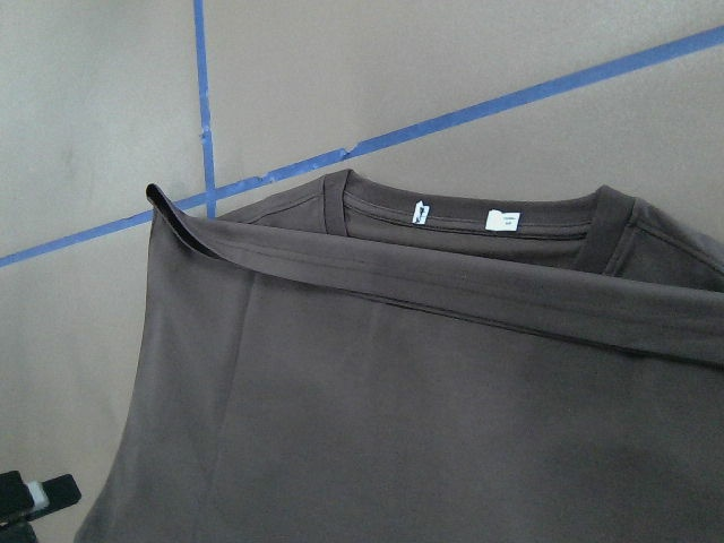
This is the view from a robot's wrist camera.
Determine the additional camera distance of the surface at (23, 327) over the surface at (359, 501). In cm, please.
17.7 cm
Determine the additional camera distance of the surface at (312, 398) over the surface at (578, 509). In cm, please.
7.9 cm
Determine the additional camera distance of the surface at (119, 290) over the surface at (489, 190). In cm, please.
13.0 cm
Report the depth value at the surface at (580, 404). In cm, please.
29.1 cm
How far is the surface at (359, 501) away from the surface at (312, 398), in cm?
7.3 cm
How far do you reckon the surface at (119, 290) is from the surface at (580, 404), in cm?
38.2 cm
